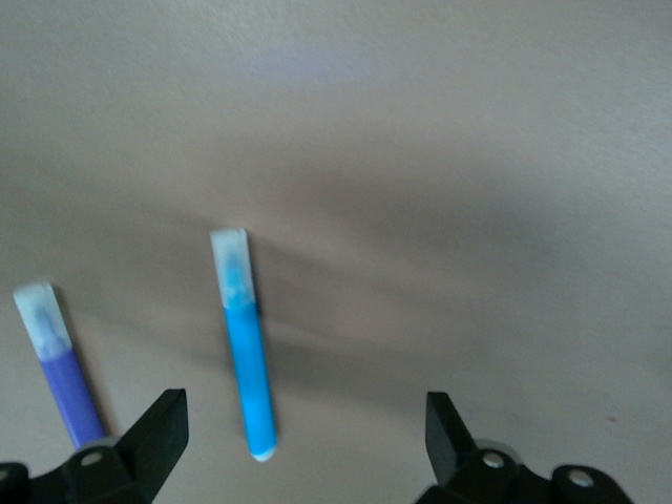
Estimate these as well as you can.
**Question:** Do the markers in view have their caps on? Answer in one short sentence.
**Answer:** Yes, both have whitish, translucent caps on.

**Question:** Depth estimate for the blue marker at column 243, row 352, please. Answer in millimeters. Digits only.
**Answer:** 200

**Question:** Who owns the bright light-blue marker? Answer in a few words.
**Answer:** I can't tell from the photo.

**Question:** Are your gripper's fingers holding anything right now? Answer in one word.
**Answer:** No

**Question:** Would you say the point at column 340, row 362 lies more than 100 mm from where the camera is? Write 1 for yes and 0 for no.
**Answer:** 1

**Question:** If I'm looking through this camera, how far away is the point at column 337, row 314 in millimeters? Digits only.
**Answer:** 201

